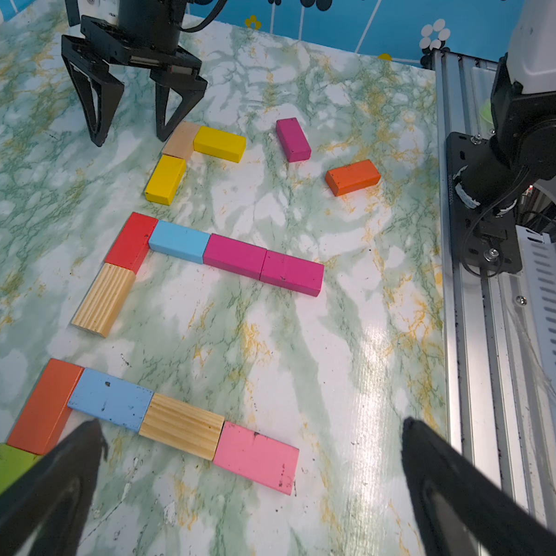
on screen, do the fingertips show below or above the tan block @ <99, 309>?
below

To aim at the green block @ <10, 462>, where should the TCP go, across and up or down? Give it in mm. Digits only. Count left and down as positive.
(168, 132)

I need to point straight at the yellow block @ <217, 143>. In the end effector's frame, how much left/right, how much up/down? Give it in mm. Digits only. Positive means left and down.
(35, -34)

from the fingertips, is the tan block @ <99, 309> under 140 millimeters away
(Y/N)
N

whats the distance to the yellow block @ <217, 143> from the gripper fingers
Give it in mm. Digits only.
349

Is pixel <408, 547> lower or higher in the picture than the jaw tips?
lower

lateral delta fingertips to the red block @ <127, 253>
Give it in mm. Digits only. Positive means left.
116

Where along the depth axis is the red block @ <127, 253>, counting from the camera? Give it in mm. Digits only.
308

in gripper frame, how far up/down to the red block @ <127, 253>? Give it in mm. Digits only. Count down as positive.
45

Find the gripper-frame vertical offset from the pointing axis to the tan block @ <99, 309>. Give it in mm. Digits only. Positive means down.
75

